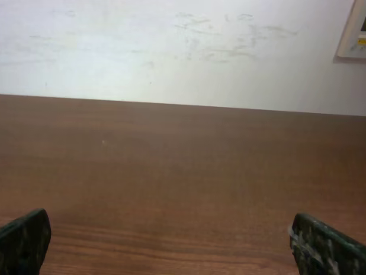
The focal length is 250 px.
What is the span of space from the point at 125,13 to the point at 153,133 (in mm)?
270

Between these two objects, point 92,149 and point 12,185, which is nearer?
point 12,185

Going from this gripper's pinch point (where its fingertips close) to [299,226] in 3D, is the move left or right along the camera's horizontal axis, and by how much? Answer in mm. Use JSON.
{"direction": "right", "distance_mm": 47}

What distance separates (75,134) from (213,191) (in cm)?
28.7

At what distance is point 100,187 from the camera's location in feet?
1.16

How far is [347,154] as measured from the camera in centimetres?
48.0

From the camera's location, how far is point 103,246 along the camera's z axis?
0.893ft

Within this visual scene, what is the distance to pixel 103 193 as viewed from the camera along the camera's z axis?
0.34 m

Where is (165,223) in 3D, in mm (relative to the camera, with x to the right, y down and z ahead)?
(-22, 106, 306)

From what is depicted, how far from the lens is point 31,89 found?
0.61 meters

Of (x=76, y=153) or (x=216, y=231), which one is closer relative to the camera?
(x=216, y=231)

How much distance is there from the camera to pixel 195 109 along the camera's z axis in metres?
0.61

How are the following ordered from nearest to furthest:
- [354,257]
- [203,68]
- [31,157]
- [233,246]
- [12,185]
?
[354,257]
[233,246]
[12,185]
[31,157]
[203,68]

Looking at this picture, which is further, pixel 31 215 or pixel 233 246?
pixel 233 246

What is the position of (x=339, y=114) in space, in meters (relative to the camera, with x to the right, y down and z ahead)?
(0.394, -0.057, 0.639)

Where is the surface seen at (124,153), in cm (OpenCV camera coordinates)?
(-10.4, 2.7, 43.1)

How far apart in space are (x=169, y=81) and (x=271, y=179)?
1.099ft

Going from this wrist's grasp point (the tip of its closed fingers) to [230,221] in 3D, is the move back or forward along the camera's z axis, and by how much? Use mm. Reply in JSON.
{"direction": "forward", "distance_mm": 222}

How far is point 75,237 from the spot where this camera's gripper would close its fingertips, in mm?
232

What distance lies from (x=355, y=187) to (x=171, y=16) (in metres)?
0.47

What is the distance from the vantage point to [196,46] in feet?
1.84

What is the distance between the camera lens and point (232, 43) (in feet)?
1.83

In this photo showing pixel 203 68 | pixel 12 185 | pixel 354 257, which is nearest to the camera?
pixel 354 257

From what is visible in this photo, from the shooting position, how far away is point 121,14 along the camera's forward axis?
1.734 ft

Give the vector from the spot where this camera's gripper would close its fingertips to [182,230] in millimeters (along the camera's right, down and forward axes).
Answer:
(3, 78, 204)

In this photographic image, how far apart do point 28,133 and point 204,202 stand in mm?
362

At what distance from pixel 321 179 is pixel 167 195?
252mm
